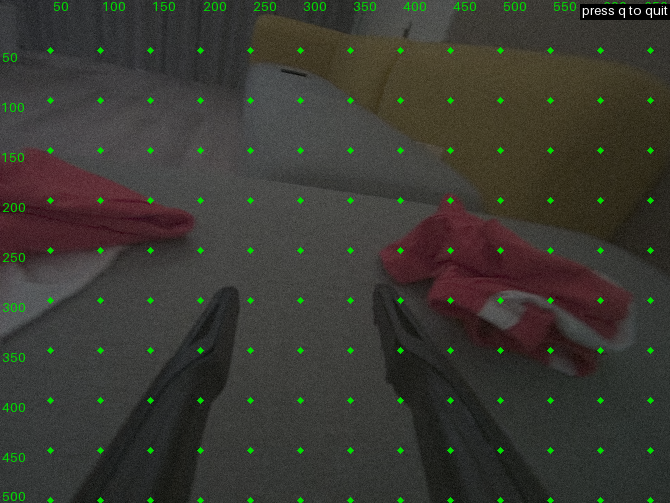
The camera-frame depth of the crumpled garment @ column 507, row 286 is twenty-four centimetres.
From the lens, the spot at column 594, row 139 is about seventy-five centimetres away.
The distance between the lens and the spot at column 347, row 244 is thirty-six centimetres.
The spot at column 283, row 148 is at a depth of seventy-seven centimetres.
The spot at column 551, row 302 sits twenty-five centimetres from the camera.
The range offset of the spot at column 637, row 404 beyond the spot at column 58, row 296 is eight centimetres.
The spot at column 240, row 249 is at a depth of thirty centimetres.
